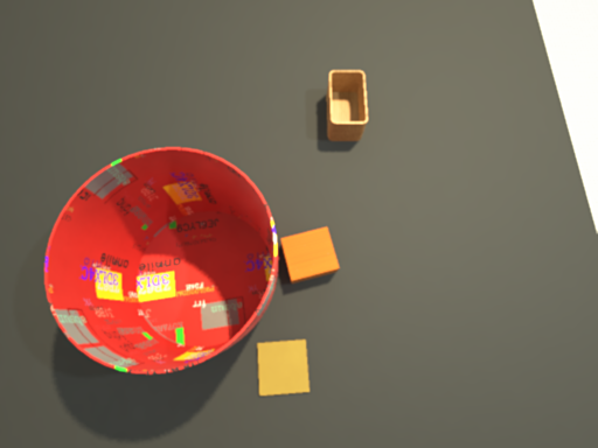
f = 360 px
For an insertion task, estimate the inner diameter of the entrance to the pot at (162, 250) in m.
0.20
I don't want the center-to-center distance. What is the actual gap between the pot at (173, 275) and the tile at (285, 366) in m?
0.02
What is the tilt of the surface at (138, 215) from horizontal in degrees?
85
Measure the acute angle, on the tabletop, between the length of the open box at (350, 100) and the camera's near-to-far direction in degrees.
3
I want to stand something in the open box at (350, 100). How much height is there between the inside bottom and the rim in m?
0.05
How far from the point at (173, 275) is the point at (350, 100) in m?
0.36
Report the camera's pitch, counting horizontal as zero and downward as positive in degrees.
74
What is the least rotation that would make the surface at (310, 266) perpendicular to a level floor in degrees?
90
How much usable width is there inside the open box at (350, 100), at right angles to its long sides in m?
0.05
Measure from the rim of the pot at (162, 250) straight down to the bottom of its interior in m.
0.16
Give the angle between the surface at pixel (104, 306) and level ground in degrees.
86
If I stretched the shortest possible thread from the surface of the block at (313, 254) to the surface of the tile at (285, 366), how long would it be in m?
0.07
